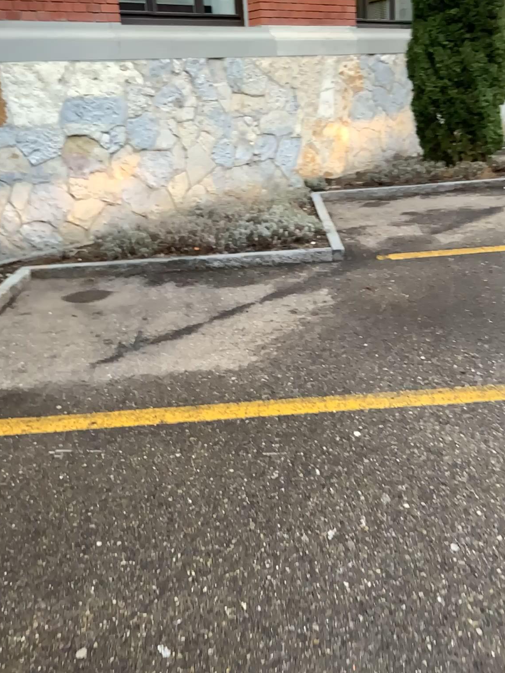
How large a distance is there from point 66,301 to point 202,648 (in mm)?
3139

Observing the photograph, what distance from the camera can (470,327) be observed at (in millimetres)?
3633

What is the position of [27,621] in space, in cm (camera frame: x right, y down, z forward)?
(-60, 76, 191)

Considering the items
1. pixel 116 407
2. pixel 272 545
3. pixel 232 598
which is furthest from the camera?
pixel 116 407

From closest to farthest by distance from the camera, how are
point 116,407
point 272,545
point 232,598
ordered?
point 232,598
point 272,545
point 116,407

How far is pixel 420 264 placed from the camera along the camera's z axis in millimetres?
4789

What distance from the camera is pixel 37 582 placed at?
206 cm

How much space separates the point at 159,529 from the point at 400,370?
1447 mm

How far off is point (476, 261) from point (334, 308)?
1.28 metres

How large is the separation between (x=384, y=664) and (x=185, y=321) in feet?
8.63

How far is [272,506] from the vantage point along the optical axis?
2322 mm

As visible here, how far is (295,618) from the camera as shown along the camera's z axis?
6.06ft

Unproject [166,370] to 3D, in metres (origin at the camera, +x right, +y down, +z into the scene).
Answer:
(-0.42, 0.17, 3.43)

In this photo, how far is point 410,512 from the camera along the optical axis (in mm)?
2221

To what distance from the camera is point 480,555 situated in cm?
201

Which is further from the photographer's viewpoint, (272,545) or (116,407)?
(116,407)

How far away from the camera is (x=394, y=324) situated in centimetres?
378

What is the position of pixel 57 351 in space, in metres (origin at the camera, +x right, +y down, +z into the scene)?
(-1.05, 0.08, 3.77)

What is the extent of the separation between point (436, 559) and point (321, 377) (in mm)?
1319

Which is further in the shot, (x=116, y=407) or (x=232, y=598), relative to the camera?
(x=116, y=407)

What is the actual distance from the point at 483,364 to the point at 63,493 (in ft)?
6.27

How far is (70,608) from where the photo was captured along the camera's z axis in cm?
195
